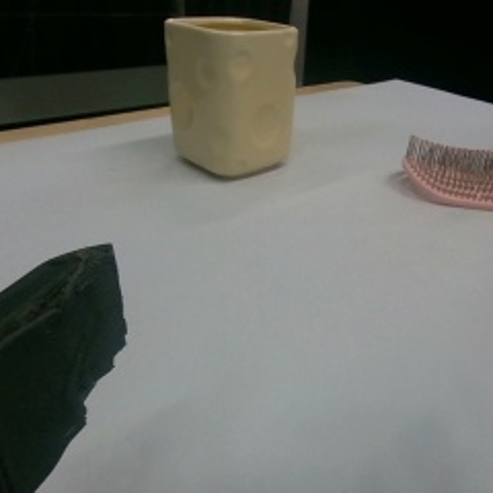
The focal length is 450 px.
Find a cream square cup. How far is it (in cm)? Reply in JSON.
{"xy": [229, 54], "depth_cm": 30.6}
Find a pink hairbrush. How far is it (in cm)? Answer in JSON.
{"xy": [491, 179], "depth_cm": 35.7}
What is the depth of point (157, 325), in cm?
21.5
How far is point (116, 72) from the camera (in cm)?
169.3
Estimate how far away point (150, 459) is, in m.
0.158
